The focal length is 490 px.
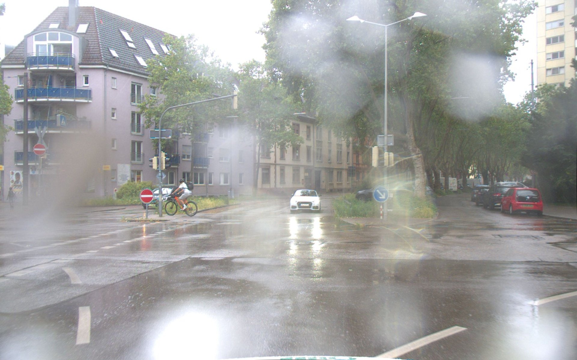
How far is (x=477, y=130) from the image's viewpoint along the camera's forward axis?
2795 inches

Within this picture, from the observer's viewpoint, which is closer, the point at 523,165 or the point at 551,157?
the point at 551,157

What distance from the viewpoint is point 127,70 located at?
153 feet

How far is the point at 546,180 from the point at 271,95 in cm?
3273

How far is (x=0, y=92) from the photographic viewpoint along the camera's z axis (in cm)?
2960

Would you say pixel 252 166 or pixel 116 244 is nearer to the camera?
pixel 116 244

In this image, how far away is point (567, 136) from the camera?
32.8 meters

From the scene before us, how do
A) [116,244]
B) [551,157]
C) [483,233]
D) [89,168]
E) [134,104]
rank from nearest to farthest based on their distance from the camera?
[483,233] < [116,244] < [551,157] < [89,168] < [134,104]

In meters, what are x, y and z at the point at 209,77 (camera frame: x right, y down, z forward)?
(-8.04, -9.15, 46.90)

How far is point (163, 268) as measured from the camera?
70.6ft

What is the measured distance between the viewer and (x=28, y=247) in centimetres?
2588

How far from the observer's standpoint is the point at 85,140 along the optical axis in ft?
146

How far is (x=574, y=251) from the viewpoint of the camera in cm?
1087

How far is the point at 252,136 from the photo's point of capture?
64704mm

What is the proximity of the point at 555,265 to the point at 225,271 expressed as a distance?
5835 mm

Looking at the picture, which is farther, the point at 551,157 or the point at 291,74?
the point at 551,157

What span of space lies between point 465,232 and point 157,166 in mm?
15310

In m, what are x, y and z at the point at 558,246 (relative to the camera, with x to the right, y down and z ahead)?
(6.31, 1.58, 11.54)

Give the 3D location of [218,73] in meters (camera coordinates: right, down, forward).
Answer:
(-7.78, -10.32, 50.81)

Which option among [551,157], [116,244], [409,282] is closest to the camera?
[409,282]

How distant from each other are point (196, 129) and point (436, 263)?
34218mm

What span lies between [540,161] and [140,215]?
26467 mm

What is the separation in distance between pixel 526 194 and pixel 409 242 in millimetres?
11454
